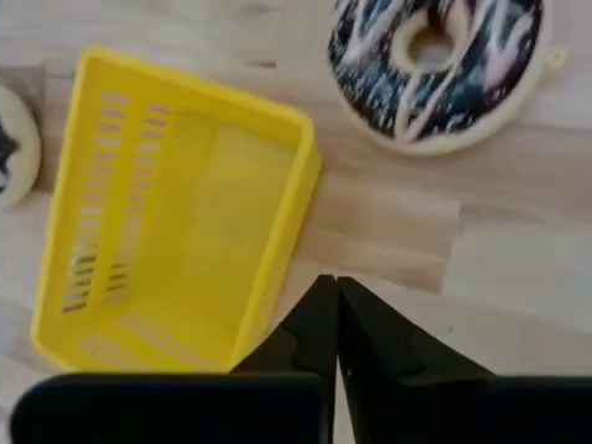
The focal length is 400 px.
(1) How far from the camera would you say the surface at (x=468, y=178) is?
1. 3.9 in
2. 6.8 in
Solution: 2.
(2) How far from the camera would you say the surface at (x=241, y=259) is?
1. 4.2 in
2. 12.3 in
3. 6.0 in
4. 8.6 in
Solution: 4.
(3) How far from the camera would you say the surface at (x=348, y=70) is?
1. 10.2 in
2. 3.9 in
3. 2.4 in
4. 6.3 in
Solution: 4.
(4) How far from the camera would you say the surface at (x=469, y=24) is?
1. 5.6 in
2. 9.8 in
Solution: 1.
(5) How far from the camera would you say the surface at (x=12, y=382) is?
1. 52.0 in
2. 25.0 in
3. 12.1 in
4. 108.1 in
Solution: 3.
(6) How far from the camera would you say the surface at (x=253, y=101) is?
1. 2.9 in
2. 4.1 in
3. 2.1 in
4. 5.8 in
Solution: 4.
